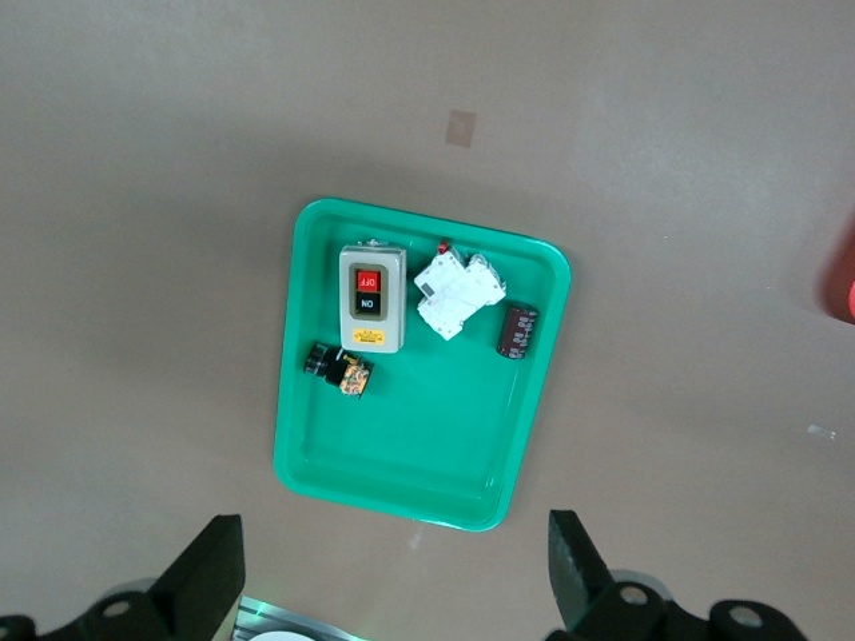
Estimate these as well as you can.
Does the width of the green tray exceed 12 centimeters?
Yes
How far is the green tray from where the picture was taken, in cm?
58.0 centimeters
